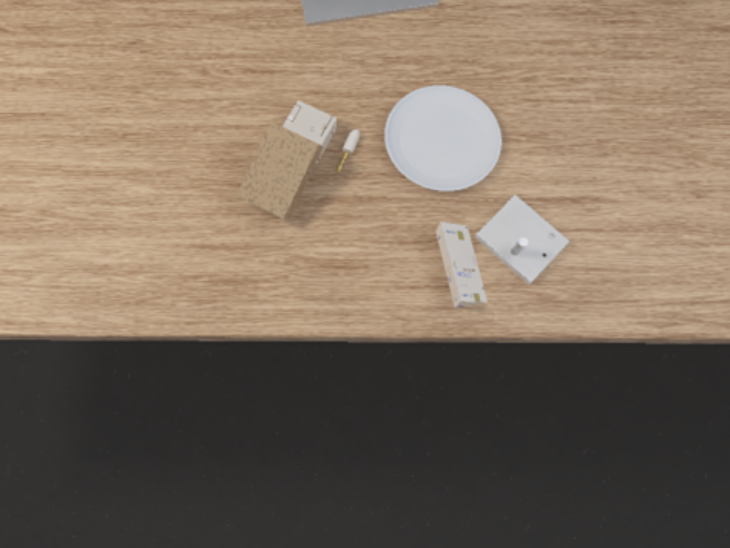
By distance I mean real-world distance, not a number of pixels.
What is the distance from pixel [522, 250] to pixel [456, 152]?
about 15.0 cm
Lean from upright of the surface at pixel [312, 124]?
about 90 deg
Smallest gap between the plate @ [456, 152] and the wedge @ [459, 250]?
about 4.4 cm
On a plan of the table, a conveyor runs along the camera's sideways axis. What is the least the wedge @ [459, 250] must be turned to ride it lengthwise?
about 79 deg
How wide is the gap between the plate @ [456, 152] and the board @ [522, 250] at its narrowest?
about 4.1 cm
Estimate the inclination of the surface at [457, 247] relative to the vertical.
about 49 deg
